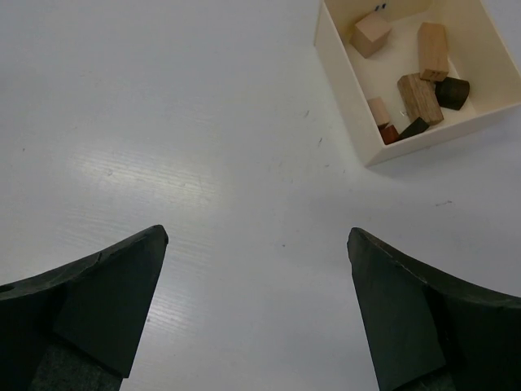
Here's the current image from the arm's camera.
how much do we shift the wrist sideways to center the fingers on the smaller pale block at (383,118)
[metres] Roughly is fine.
About 0.12 m to the right.
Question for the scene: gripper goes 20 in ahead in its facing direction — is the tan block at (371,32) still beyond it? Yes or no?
No
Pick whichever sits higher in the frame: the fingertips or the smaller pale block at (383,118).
The smaller pale block at (383,118) is higher in the frame.
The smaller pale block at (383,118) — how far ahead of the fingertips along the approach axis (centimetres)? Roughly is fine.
Roughly 19 cm ahead of the tips.
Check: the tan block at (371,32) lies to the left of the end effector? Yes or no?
No
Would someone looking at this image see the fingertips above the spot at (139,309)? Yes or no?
Yes.
